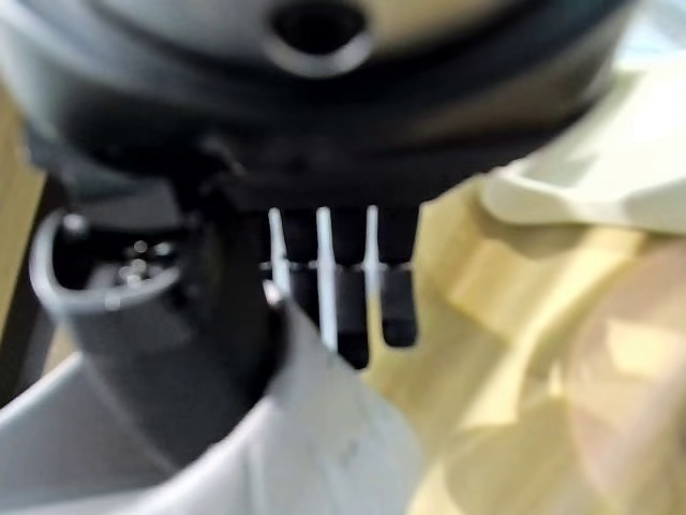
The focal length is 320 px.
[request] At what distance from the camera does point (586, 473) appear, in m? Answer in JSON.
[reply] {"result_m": 0.14}
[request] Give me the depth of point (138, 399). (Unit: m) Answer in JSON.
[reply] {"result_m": 0.06}
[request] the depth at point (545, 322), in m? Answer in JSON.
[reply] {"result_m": 0.19}
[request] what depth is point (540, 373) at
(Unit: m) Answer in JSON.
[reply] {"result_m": 0.18}
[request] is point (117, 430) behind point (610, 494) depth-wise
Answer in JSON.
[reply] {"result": false}
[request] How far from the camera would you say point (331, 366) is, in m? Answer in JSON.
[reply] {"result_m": 0.08}
